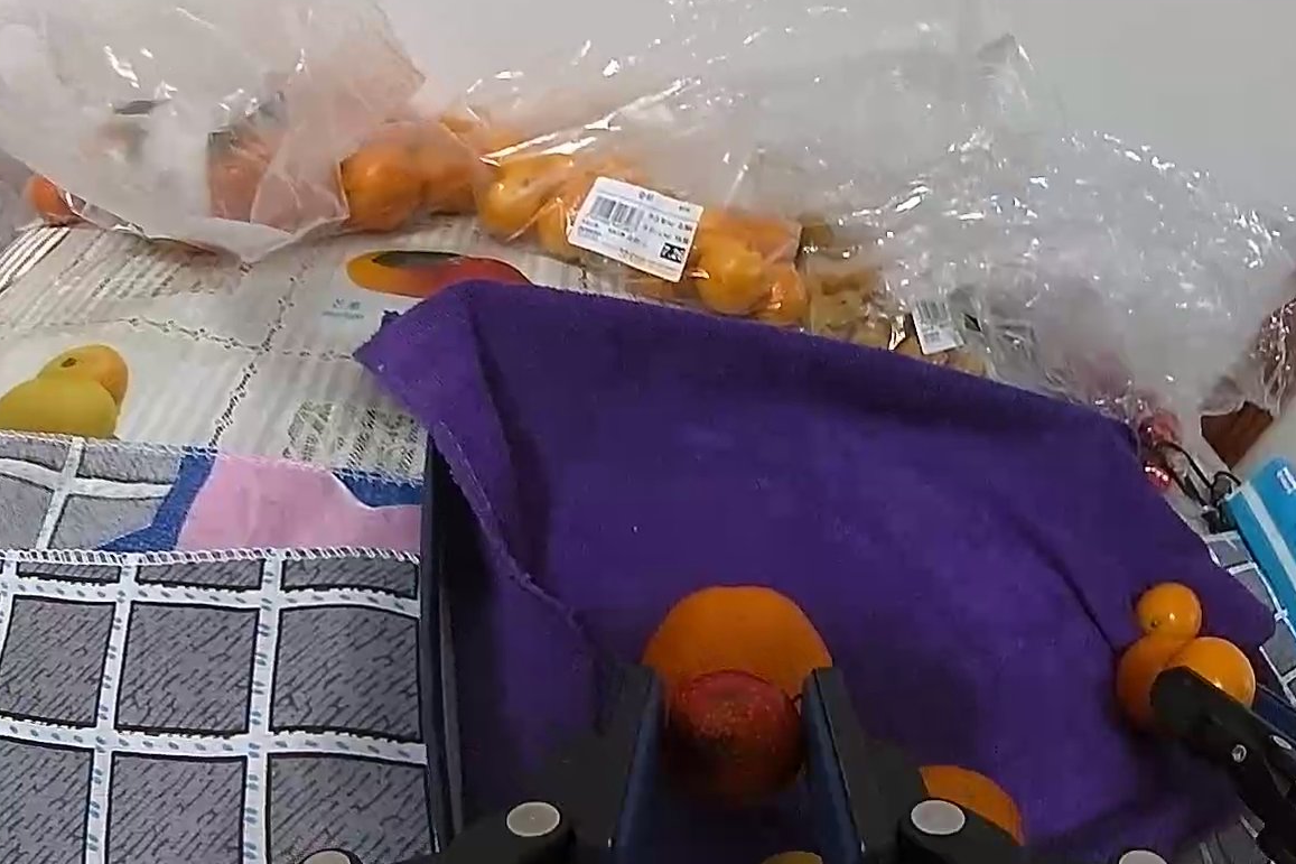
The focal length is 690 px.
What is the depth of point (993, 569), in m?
0.254
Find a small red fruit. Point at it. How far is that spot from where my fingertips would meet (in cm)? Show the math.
Where the fingertips would meet: at (729, 692), depth ≈ 13.1 cm
Small red fruit: at (726, 731), depth ≈ 10.6 cm
Forward = object depth - fingertip depth = 10.6 - 13.1 = -2.5 cm
Right of the fingertips ≈ 0.0 cm
Down from the fingertips ≈ 0.0 cm
Total distance = √(forward² + right² + down²) = √((-2.5)² + 0.0² + 0.0²) = 2.5 cm
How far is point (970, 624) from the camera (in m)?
0.228
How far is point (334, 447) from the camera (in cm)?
18.0
